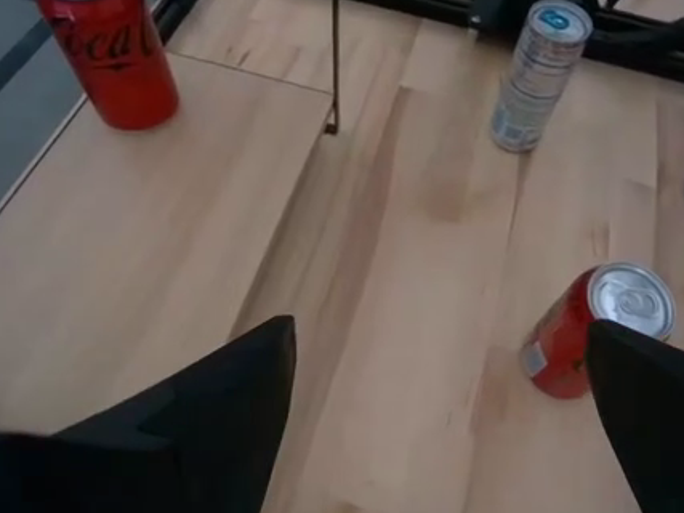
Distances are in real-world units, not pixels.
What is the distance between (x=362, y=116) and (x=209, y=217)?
19.9 cm

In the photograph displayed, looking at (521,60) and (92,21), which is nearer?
(92,21)

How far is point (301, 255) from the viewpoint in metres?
0.447

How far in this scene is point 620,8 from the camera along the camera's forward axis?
2.004 ft

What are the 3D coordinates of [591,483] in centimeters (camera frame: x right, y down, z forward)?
(18.2, 16.5, 35.5)

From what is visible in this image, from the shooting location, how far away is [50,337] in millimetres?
368

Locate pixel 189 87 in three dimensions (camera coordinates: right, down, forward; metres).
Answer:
(-0.132, -0.149, 0.476)

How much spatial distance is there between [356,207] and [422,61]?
0.207 metres

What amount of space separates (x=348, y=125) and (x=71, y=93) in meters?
1.437

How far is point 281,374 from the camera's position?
0.094 meters

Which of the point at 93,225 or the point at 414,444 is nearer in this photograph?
the point at 414,444

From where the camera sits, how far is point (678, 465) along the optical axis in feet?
0.243

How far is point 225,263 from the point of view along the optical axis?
1.293 ft

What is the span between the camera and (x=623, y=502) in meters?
0.349

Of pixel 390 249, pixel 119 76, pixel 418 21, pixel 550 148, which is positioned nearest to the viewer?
pixel 119 76

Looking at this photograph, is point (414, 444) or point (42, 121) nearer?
point (414, 444)

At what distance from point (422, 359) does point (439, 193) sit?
0.532ft

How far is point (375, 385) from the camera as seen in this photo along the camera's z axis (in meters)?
0.394

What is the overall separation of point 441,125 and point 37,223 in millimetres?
358

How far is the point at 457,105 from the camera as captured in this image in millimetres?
532

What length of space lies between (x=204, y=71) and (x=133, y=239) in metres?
0.178

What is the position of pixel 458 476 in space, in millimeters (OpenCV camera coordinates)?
(84, 157, 361)

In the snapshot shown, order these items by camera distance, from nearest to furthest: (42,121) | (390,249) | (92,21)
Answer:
(92,21)
(390,249)
(42,121)
